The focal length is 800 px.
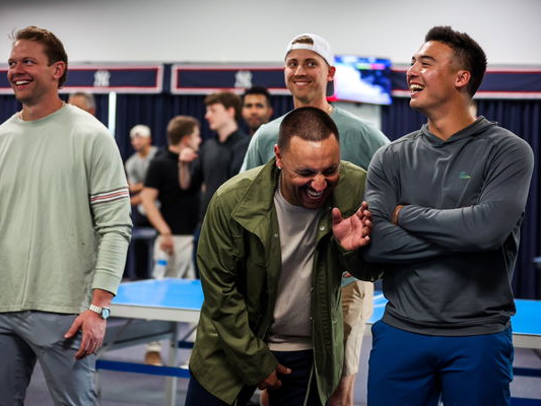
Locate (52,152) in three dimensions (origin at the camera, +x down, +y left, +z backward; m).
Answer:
(-0.17, 0.75, -2.75)

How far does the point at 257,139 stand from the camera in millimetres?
3509

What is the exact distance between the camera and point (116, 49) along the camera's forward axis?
38.7ft

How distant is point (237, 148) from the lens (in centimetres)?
567

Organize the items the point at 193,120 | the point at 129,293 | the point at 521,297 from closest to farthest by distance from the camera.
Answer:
the point at 129,293
the point at 193,120
the point at 521,297

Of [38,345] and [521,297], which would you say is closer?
[38,345]

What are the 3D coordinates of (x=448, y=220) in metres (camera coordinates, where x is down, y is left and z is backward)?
(0.05, -0.51, -2.32)

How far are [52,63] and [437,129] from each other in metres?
1.38

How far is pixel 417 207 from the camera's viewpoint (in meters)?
2.43

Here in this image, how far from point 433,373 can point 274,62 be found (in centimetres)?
890

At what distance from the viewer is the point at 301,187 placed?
2.42 meters

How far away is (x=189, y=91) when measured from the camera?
11299 millimetres

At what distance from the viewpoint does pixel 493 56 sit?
10395 millimetres

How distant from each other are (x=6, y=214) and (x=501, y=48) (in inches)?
346

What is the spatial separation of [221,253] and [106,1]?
32.9 ft

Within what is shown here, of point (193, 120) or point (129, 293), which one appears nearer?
point (129, 293)

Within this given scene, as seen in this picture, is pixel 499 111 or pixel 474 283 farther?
pixel 499 111

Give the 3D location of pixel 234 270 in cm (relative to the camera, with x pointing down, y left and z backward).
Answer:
(22, 11, -256)

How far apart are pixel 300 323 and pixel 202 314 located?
12.9 inches

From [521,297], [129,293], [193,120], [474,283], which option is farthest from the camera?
[521,297]

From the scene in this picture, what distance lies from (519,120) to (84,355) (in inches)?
344

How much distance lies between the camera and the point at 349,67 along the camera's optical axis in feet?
34.2

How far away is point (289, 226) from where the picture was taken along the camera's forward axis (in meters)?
2.55
